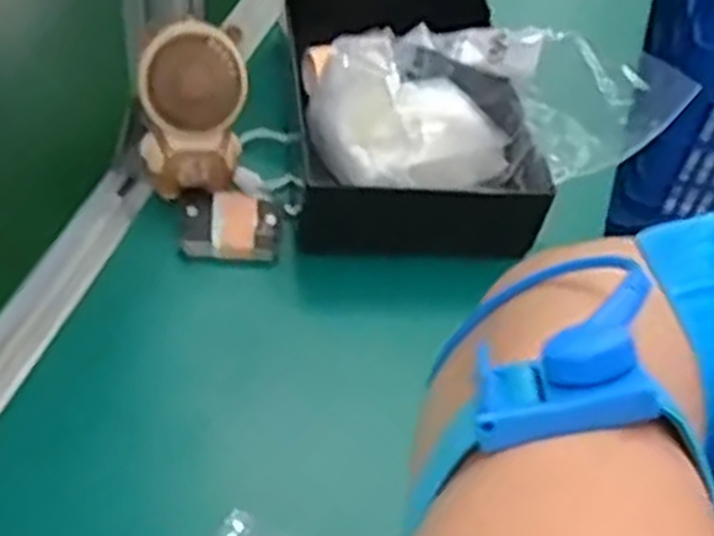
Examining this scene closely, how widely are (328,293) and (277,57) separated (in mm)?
204

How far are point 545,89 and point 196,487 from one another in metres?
0.36

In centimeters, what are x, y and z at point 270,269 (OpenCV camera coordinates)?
(-5.7, 0.2, 58.5)

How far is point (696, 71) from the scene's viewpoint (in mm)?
1071

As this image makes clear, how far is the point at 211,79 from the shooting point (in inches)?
22.66

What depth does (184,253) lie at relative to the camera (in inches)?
22.70

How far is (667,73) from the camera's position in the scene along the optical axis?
1085 millimetres

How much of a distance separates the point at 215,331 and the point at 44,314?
108mm

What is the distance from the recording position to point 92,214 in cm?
60.4

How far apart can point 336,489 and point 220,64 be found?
27.2 centimetres

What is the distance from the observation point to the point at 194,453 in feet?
1.58

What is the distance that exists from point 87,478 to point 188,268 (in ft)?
0.53

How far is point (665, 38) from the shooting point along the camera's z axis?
1073 millimetres

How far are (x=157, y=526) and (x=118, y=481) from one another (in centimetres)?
3.3

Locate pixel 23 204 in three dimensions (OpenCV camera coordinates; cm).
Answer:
(-28.8, -5.4, 76.6)

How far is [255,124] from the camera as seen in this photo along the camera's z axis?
0.68m

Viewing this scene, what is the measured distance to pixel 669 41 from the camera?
42.13 inches

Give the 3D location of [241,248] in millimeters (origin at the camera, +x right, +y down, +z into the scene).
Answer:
(-76, -11, 581)
